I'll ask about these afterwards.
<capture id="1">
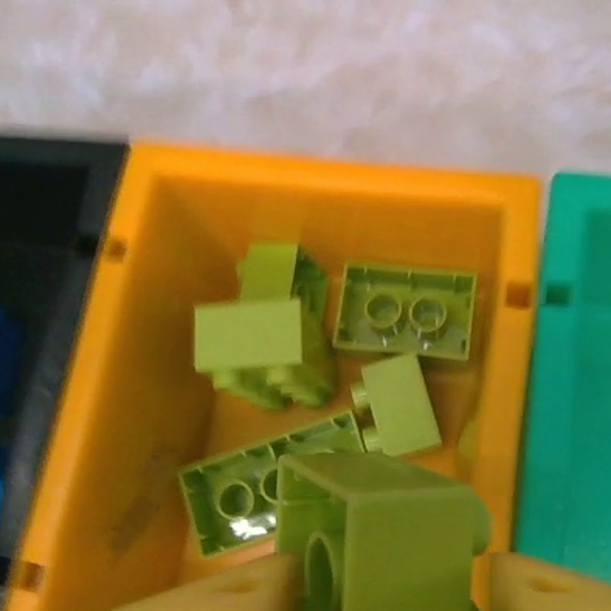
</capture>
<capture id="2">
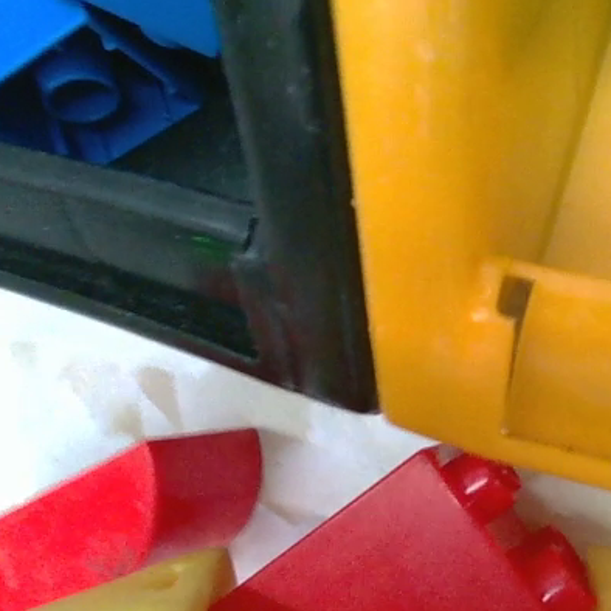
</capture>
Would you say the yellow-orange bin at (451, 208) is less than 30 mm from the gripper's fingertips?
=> no
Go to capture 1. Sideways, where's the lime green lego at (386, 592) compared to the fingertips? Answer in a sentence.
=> The lateral offset of the lime green lego at (386, 592) from the gripper fingertips is 1 mm left.
